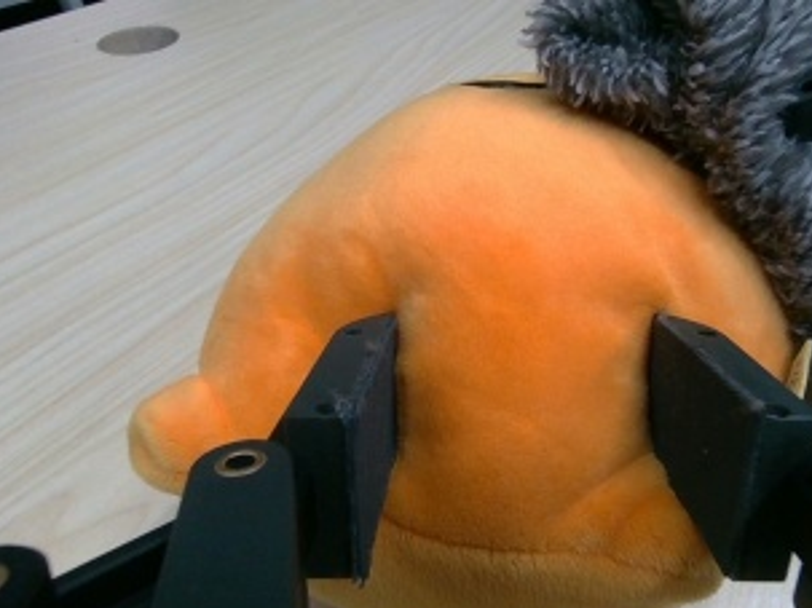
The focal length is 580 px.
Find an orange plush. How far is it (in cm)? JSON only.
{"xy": [502, 220], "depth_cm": 10.4}
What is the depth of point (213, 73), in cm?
34.7
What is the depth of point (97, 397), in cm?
18.4
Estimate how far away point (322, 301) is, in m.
0.10
